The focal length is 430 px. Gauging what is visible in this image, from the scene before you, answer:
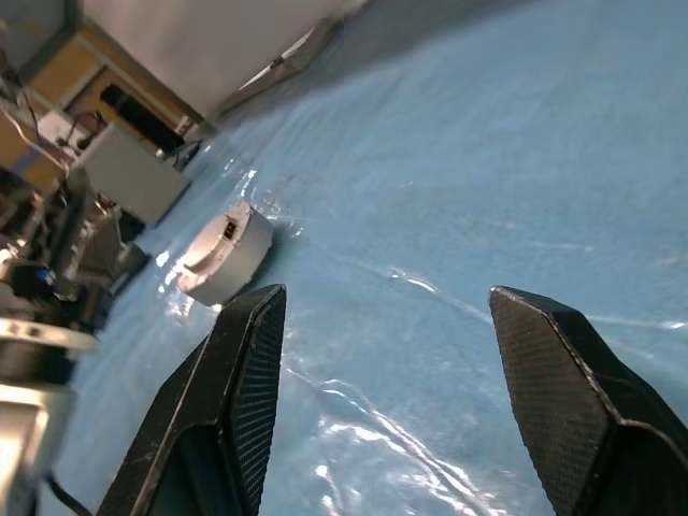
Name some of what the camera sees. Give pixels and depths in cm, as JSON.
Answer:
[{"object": "pale round disc", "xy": [226, 253], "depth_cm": 32.7}]

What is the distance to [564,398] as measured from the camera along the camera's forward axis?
70mm

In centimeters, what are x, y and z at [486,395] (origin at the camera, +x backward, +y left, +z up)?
(-14.8, -5.1, -4.7)

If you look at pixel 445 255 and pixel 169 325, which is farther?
pixel 169 325

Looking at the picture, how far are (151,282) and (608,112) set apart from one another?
0.564m

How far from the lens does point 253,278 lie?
1.162ft

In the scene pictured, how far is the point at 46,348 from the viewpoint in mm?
254

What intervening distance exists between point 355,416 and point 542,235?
11.0 cm

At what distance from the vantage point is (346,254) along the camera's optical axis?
273mm

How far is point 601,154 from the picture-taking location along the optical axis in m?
0.179

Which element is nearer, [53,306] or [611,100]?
[611,100]

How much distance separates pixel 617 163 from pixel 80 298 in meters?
0.312

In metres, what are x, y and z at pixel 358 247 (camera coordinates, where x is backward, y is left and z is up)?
(-0.268, -0.012, 0.008)

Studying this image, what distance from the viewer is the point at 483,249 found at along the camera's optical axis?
19.3 cm

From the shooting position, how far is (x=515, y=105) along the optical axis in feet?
0.804

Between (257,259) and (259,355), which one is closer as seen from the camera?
(259,355)

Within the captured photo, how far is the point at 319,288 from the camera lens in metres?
0.269
